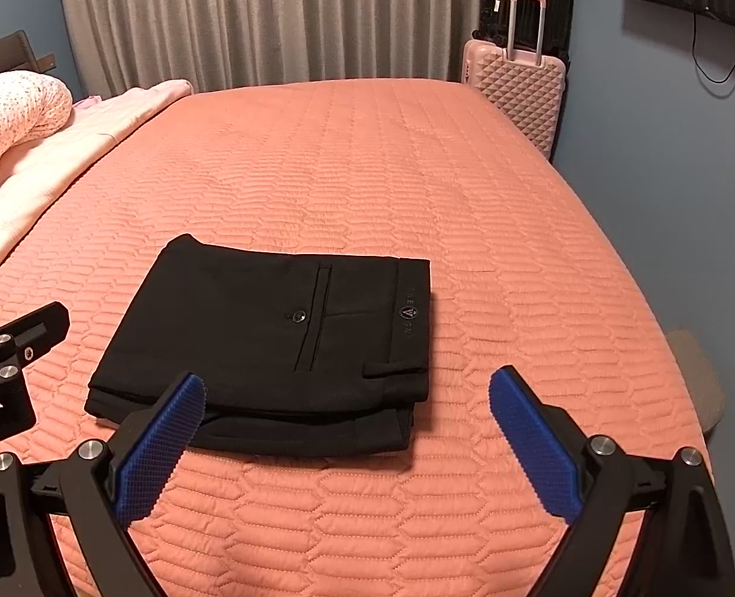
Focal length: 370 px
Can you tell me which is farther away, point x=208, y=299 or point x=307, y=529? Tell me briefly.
Out of point x=208, y=299 and point x=307, y=529, the one further from the camera is point x=208, y=299.

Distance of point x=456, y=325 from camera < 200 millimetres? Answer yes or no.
No

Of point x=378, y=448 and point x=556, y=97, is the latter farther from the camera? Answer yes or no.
Yes

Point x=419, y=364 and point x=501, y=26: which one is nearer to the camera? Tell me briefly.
In the depth comparison of point x=419, y=364 and point x=501, y=26, the closer one is point x=419, y=364.

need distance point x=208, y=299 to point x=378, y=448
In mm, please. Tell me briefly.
Point x=378, y=448 lies at a distance from point x=208, y=299 of about 240 millimetres.

